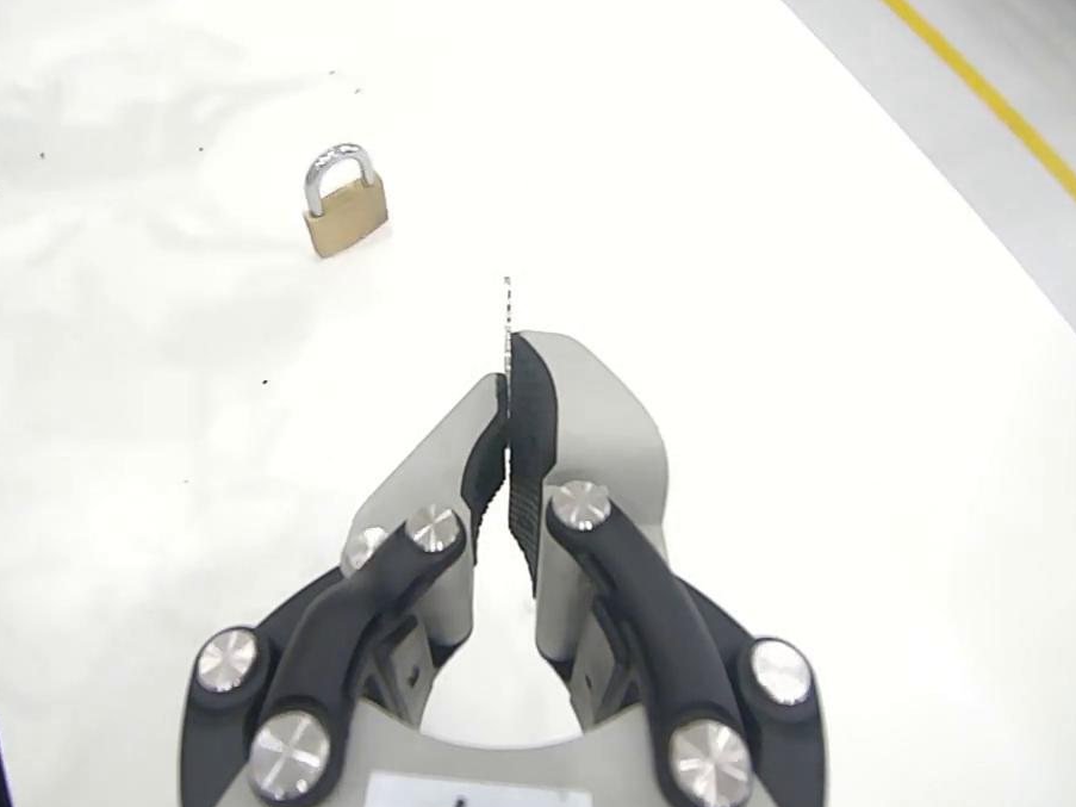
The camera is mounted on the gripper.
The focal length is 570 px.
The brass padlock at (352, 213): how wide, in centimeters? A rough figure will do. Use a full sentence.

Width-wise, the brass padlock at (352, 213) comes in at 4 centimeters.

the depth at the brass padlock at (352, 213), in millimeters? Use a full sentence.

The brass padlock at (352, 213) has a depth from the camera of 295 millimeters.

